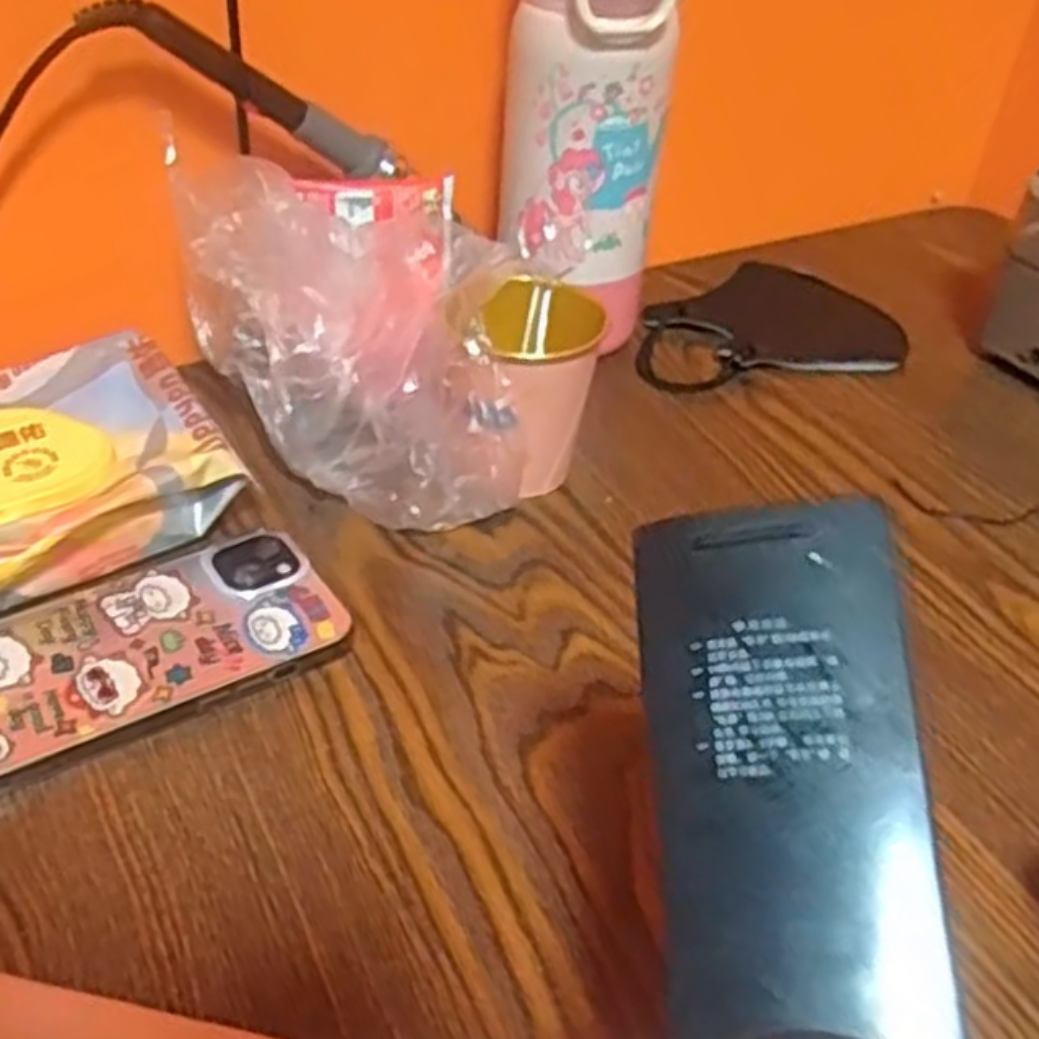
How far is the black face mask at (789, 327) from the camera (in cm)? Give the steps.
Edges: (635, 358), (905, 330)
True size ≈ 14.4 cm
Apparent size = √((905 − 635)² + (358 − 330)²) = 271 px
Focal length ≈ 1090 px
Distance = focal length × true size ÷ apparent size = 1090 × 14.4 ÷ 271 = 57.9 cm
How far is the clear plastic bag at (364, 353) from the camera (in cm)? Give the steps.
Edges: (164, 125), (510, 507)
True size ≈ 22.0 cm
Apparent size = √((510 − 164)² + (507 − 125)²) = 515 px
Distance = focal length × true size ÷ apparent size = 1090 × 22.0 ÷ 515 = 46.6 cm
